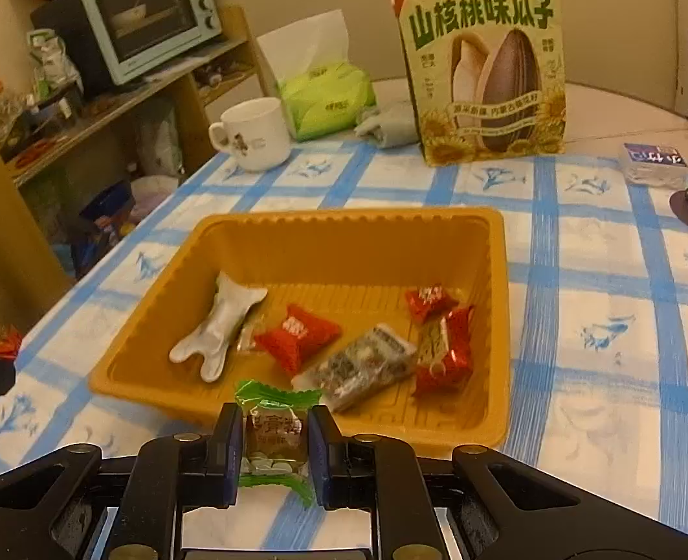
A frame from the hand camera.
<question>Can you see whether the point at (488, 263) or the point at (523, 106) is farther from the camera?
[1] the point at (523, 106)
[2] the point at (488, 263)</question>
<answer>1</answer>
<question>Looking from the camera, how much further away is the point at (658, 133) than the point at (606, 193)?
[1] 0.096 m
[2] 0.156 m</question>
<answer>1</answer>
<question>How far is the point at (523, 106) to the point at (510, 183)?
[1] 0.052 m
[2] 0.098 m</question>
<answer>2</answer>
<question>Compare the depth of the point at (654, 281) and the point at (510, 183); which is closer to the camera?
[1] the point at (654, 281)
[2] the point at (510, 183)</question>
<answer>1</answer>
<question>Estimate the distance between the camera and the point at (156, 83).
[1] 0.268 m
[2] 1.074 m
[3] 0.536 m</question>
<answer>2</answer>
<question>Give the 3D distance separating the point at (156, 83) and the point at (658, 133).
[1] 0.304 m
[2] 1.085 m
[3] 2.052 m
[4] 0.574 m</question>
<answer>2</answer>
<question>Give me the direct distance from the point at (488, 263) to the point at (606, 193).
[1] 0.120 m
[2] 0.262 m</question>
<answer>2</answer>
